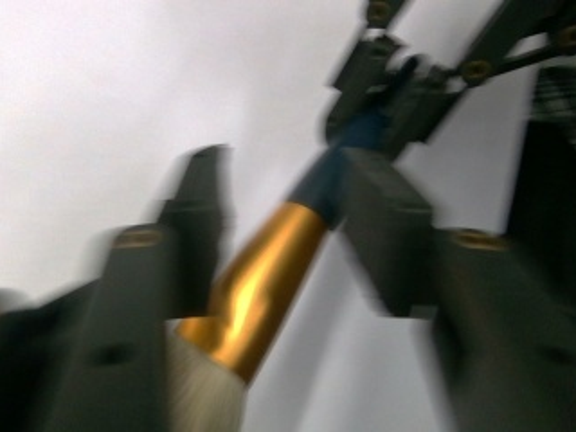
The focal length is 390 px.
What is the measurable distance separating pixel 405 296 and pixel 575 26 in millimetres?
89

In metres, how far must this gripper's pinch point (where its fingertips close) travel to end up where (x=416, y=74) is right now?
0.06

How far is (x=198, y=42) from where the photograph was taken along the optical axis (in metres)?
0.22

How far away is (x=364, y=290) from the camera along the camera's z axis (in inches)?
7.30

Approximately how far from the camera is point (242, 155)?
0.20m

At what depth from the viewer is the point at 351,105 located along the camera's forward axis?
13.3cm

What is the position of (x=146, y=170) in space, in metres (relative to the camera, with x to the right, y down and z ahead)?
(-0.072, -0.023, 0.195)

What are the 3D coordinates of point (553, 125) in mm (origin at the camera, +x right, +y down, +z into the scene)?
(167, -57, 256)

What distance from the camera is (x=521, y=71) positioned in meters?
0.24

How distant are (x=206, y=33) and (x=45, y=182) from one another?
123mm

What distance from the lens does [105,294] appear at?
0.06m

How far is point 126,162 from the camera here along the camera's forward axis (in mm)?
195

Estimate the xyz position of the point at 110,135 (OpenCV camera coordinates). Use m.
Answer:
(-0.093, -0.042, 0.199)

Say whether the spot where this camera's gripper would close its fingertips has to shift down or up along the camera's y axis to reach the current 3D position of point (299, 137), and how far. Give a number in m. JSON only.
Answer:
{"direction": "up", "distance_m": 0.037}

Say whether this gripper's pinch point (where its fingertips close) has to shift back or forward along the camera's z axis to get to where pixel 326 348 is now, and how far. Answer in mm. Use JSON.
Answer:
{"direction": "forward", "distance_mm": 67}

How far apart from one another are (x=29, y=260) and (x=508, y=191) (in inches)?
9.54

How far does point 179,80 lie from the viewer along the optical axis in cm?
21.4

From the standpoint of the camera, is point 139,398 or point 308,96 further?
point 308,96

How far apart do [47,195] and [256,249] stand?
135 mm

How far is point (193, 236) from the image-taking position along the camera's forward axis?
0.257 feet

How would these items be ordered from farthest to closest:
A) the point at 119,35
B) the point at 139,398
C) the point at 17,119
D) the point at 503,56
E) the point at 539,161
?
the point at 539,161
the point at 119,35
the point at 17,119
the point at 503,56
the point at 139,398

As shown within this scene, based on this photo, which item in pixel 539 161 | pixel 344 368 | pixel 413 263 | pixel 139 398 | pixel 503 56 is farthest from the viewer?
pixel 539 161

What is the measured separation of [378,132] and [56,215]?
0.502 feet

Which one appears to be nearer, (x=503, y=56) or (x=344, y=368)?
(x=503, y=56)

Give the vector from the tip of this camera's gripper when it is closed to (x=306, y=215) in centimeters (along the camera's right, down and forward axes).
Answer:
(0.8, 0.4, 0.4)

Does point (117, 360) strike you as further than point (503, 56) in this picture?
No
